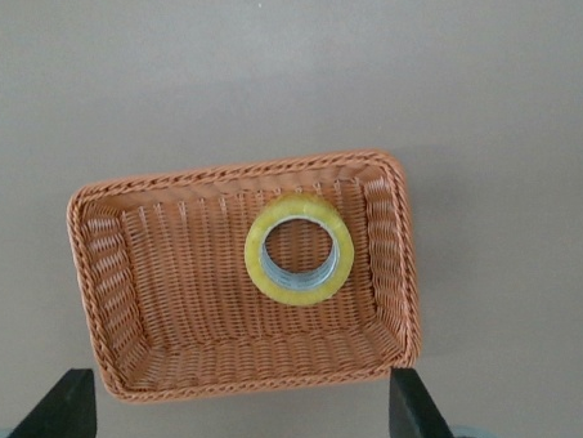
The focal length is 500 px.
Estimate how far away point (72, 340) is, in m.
0.587
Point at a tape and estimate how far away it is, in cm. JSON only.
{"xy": [252, 255], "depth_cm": 50.8}
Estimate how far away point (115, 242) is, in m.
0.551
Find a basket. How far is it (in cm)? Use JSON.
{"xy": [233, 174], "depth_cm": 49.5}
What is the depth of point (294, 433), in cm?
59.9
